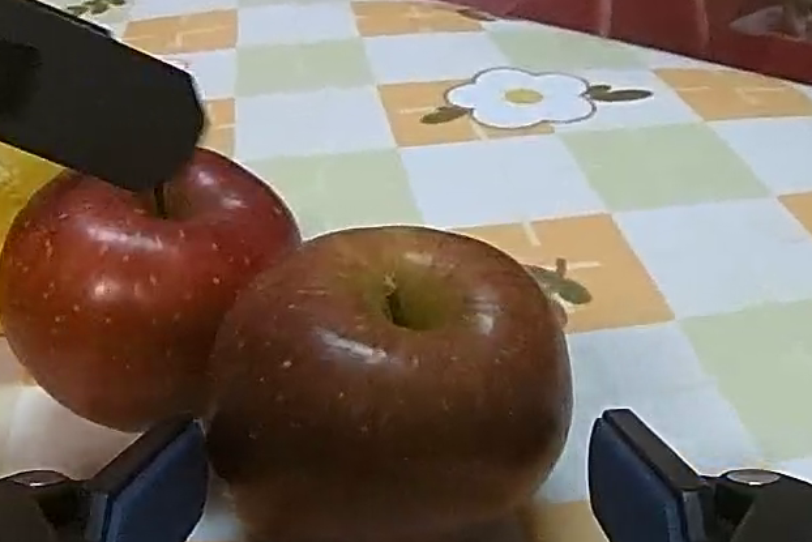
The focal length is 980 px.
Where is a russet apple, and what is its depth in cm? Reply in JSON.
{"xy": [390, 376], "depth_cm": 13.1}
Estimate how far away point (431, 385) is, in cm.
13.1
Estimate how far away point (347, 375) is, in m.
0.131
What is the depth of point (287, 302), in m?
0.141
